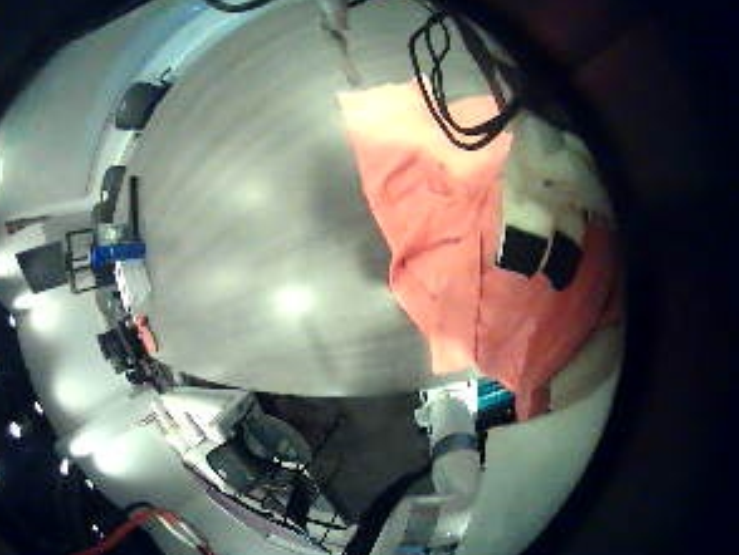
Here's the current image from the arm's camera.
- depth excess of the spot at (169,382) over the spot at (184,405): 57.1cm
- range the spot at (250,448) to the spot at (184,405): 103.2cm
- the spot at (431,357) camera depth: 31.4cm
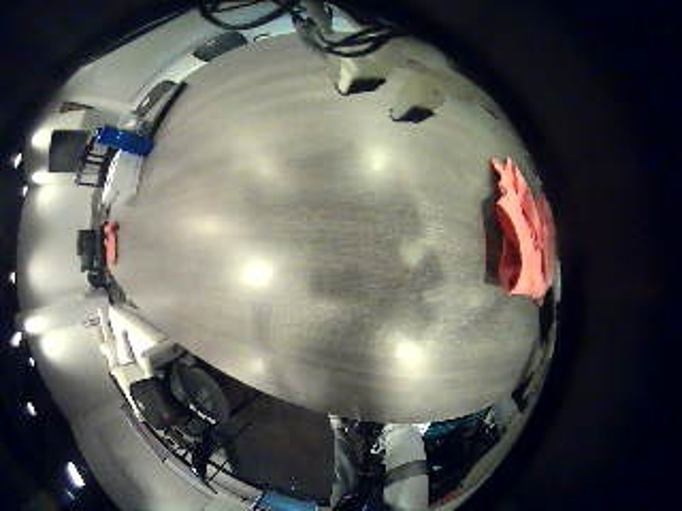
- range the spot at (280,156) to the spot at (327,409): 40.7cm
- the spot at (297,218) camera depth: 20.0cm
